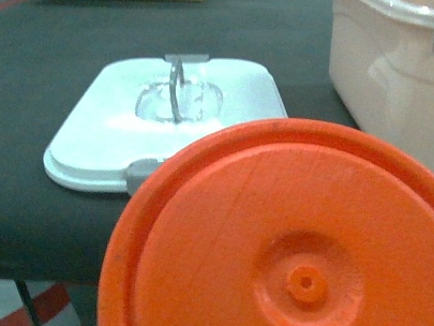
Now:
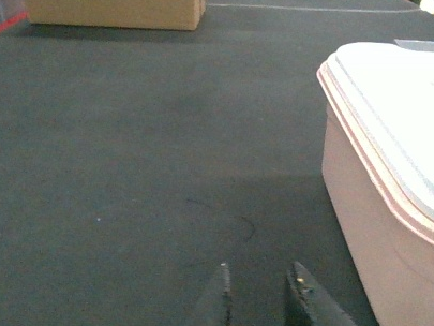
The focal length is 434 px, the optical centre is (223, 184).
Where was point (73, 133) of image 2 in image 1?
[94, 61]
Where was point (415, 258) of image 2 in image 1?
[412, 60]
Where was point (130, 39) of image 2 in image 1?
[142, 6]
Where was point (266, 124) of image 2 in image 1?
[274, 56]
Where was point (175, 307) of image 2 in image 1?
hidden
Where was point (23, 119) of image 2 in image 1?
[46, 53]
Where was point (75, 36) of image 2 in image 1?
[90, 4]
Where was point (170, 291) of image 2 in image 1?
hidden
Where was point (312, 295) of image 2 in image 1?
on the gripper
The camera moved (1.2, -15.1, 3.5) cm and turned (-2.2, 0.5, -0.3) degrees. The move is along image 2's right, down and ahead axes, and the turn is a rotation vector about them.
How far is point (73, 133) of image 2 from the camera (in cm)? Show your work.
Same point in image 1: (94, 61)
Lens distortion: small
With the camera's turn undone = (94, 61) rotated by (2.2, -0.5, 0.3) degrees = (89, 42)
Parallax in y = 42 − 133 = -91 px
Pixels from centre = 42 − 184 = -142 px
Depth = (focal length × move down − pixels from centre × move ahead) / parallax = (434 × (-15.1) − (-142) × 3.5) / (-91) = (-6553.4 − (-497)) / (-91) = -6056.4 / (-91) = 66.6 cm
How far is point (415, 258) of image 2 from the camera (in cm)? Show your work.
Same point in image 1: (412, 60)
Lens distortion: small
With the camera's turn undone = (412, 60) rotated by (2.2, -0.5, 0.3) degrees = (410, 43)
Parallax in y = 43 − 258 = -215 px
Pixels from centre = 43 − 184 = -141 px
Depth = (focal length × move down − pixels from centre × move ahead) / parallax = (434 × (-15.1) − (-141) × 3.5) / (-215) = (-6553.4 − (-493.5)) / (-215) = -6059.9 / (-215) = 28.2 cm
